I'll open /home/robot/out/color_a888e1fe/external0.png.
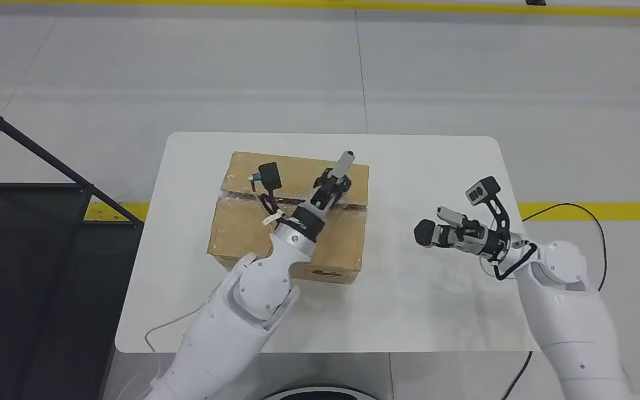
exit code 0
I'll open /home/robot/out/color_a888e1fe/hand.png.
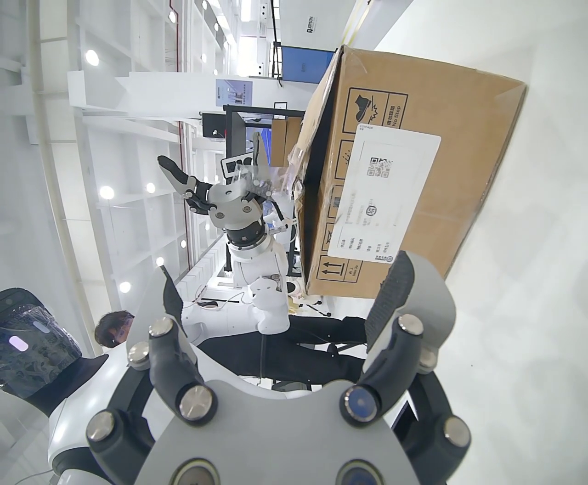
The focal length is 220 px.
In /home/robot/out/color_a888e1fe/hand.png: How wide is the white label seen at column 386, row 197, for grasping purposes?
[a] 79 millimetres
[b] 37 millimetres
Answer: [a] 79 millimetres
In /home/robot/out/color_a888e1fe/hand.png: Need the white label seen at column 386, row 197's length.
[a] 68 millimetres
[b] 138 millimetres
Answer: [b] 138 millimetres
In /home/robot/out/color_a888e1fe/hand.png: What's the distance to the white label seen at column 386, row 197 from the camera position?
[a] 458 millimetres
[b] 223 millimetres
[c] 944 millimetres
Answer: [b] 223 millimetres
